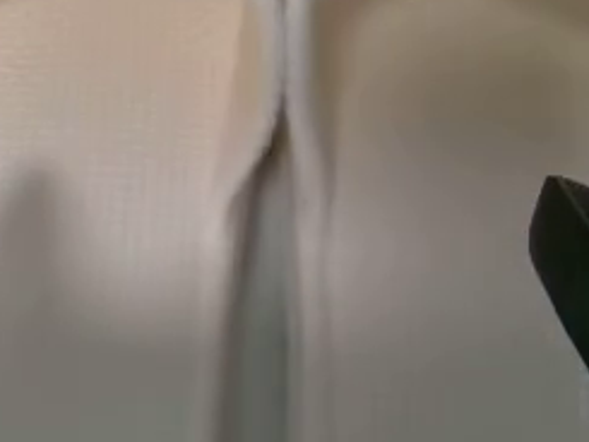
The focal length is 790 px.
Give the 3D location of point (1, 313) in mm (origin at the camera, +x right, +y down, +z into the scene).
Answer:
(-60, 19, 155)

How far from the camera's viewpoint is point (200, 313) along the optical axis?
163 millimetres

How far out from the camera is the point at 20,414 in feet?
0.494

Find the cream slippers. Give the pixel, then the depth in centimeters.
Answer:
[49,339], 15.5 centimeters

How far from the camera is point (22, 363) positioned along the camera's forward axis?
0.154 m

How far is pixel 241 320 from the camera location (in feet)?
0.556

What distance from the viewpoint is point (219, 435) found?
15.7 centimetres

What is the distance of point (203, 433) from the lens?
15.6cm

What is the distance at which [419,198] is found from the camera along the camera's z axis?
17.5cm

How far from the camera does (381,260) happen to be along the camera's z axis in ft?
0.563

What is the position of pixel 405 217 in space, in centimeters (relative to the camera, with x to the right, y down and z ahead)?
(2.3, -0.1, 17.5)
